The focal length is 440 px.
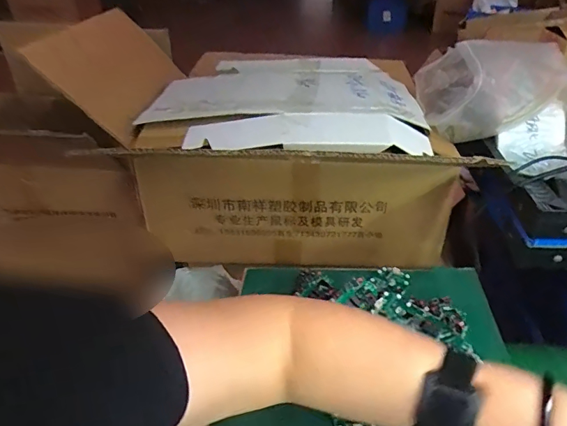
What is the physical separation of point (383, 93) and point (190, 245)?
0.397 metres

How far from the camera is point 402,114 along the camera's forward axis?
0.655 m

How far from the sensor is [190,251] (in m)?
0.744

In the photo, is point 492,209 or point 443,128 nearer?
point 492,209

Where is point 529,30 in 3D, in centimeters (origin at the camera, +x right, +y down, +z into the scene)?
(77.4, -57.5, 133.6)

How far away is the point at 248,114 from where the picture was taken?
63.1 centimetres

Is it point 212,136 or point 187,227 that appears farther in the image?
point 187,227

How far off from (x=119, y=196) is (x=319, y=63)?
430 millimetres

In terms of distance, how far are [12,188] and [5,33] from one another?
28.3 cm

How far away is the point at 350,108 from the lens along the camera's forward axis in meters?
0.637

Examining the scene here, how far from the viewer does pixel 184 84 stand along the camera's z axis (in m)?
0.770

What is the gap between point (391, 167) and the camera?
647mm

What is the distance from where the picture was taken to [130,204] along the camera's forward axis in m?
0.777

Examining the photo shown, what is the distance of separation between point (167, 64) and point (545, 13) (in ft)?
4.078

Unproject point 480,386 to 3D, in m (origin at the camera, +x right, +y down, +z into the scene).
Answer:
(0.123, 0.109, 0.268)

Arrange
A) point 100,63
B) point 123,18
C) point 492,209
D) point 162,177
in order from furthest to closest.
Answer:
1. point 100,63
2. point 123,18
3. point 162,177
4. point 492,209

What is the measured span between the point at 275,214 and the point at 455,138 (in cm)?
30.3

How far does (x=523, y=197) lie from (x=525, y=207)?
0.63 inches

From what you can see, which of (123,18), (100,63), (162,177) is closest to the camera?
(162,177)

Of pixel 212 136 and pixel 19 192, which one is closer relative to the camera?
pixel 212 136

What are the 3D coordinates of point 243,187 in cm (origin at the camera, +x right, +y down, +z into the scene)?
(-5.8, -3.8, 66.5)

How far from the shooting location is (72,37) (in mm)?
765

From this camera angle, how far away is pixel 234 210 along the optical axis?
0.692 m
